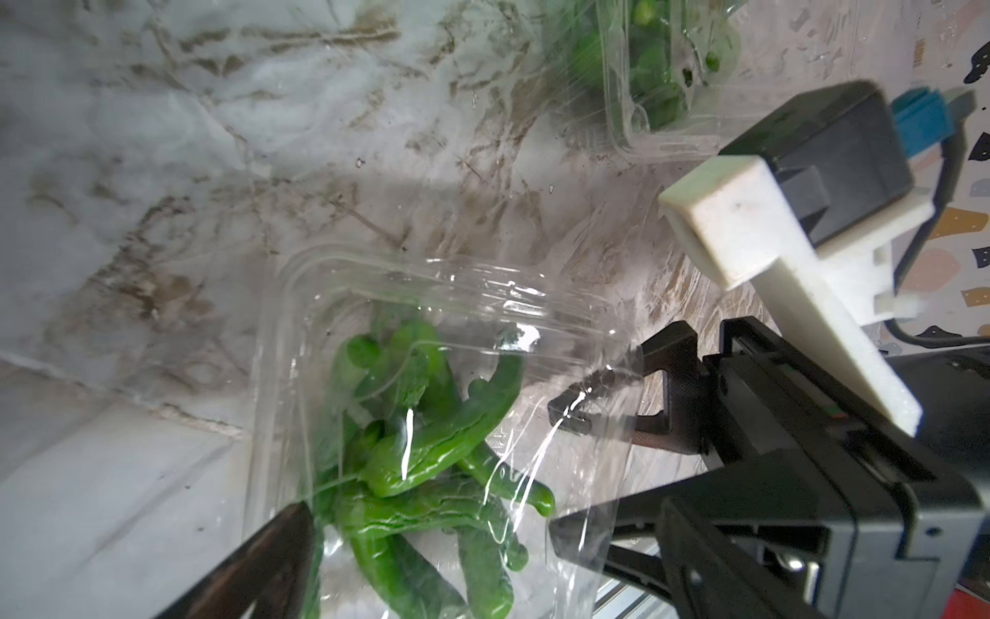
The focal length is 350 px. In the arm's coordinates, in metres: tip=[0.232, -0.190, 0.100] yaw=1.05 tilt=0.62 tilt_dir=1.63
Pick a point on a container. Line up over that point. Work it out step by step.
Container: pixel (348, 304)
Spot straight below the gripper: (440, 457)
Offset right in the image ≈ -0.020 m
Offset up in the image ≈ 0.049 m
Image right, in the arm's axes = (cos(yaw), sin(yaw)) = (cos(1.05), sin(1.05)) = (0.498, 0.867)
Image up, in the arm's axes = (-sin(yaw), cos(yaw)) = (-0.867, 0.498)
Move = offset right × image right + offset up × image up = -0.020 × (0.498, 0.867) + 0.049 × (-0.867, 0.498) = (-0.052, 0.007) m
New position = tip + move = (0.232, -0.190) + (-0.052, 0.007) = (0.180, -0.183) m
Length of the move = √((-0.052)² + 0.007²) = 0.052 m
Lined up already (within 0.02 m)? 0.052 ≥ 0.02, so no
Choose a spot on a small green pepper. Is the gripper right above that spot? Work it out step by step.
Small green pepper: pixel (403, 465)
Spot straight below the gripper: (440, 457)
Offset right in the image ≈ -0.013 m
Offset up in the image ≈ 0.000 m
Image right, in the arm's axes = (cos(yaw), sin(yaw)) = (cos(1.05), sin(1.05)) = (0.498, 0.867)
Image up, in the arm's axes = (-sin(yaw), cos(yaw)) = (-0.867, 0.498)
Move = offset right × image right + offset up × image up = -0.013 × (0.498, 0.867) + 0.000 × (-0.867, 0.498) = (-0.006, -0.011) m
New position = tip + move = (0.232, -0.190) + (-0.006, -0.011) = (0.226, -0.201) m
Length of the move = √((-0.006)² + (-0.011)²) = 0.013 m
Lined up (within 0.02 m)? 0.013 < 0.02, so yes
